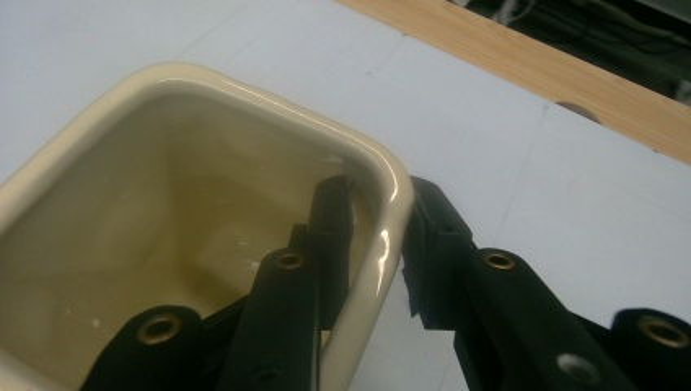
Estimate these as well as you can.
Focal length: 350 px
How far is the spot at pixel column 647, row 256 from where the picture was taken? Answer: 20.8cm or so.
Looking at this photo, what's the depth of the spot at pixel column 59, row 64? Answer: 22.9cm from the camera.
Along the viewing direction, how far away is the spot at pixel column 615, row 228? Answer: That's 21.4cm.
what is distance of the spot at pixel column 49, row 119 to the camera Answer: Close to 20.9cm.
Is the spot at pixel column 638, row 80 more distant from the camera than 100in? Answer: No.
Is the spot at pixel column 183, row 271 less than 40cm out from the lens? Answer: Yes.
